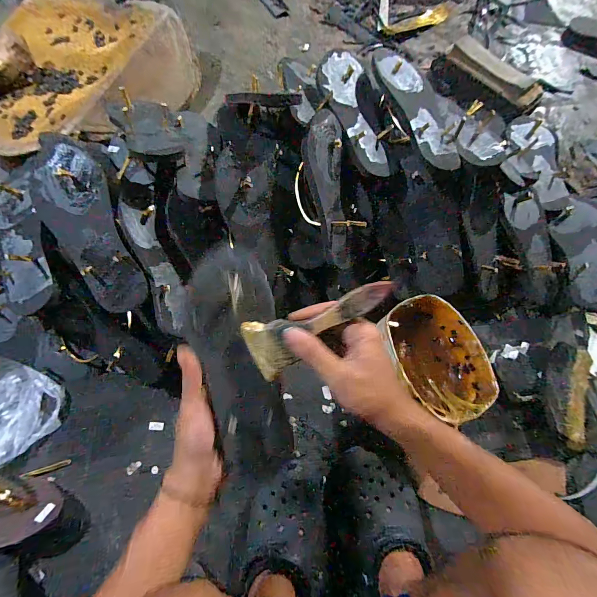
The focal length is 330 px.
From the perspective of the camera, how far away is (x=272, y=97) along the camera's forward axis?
1.609ft

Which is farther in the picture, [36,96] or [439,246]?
[36,96]

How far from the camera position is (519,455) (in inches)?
21.53

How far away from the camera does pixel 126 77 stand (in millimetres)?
662

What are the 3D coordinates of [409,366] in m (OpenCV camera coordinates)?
(0.191, 0.117, 0.565)

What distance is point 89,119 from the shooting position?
2.107 feet

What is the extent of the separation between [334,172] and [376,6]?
0.684 metres

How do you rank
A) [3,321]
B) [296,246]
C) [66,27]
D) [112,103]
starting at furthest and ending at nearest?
[66,27]
[112,103]
[3,321]
[296,246]

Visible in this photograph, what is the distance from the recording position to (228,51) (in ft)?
2.612

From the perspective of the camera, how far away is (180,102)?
0.706 m

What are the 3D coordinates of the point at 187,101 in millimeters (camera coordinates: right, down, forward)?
(-241, -427, 714)

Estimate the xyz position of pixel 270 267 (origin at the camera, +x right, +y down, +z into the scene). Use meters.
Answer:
(-0.042, -0.048, 0.499)

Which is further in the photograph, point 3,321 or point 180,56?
point 180,56

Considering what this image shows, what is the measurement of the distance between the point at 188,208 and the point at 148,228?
0.062 meters

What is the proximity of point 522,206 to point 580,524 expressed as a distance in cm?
47.9

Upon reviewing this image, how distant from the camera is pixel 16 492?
0.477 meters

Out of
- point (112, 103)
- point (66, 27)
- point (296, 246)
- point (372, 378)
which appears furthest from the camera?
point (66, 27)

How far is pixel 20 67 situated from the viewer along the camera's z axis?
0.678 metres

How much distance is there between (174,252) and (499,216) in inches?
20.75

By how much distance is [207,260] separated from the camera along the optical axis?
472 mm

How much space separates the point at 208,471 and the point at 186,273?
261mm

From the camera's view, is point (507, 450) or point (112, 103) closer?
point (507, 450)

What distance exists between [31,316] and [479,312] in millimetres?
773
